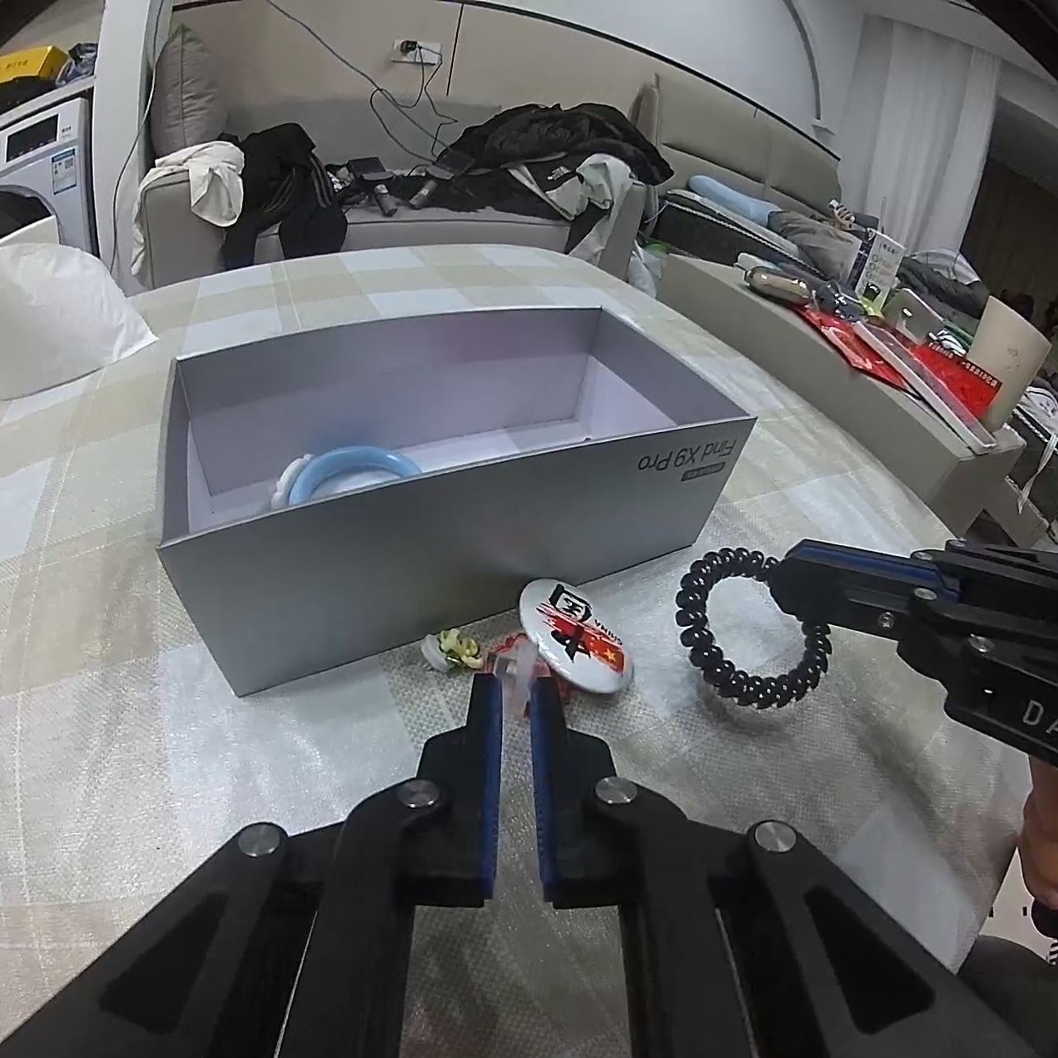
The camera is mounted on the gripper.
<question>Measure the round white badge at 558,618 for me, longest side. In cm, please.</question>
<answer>4.1 cm</answer>
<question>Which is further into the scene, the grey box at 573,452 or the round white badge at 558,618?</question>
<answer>The round white badge</answer>
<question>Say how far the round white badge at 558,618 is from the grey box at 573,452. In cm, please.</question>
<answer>4.8 cm</answer>
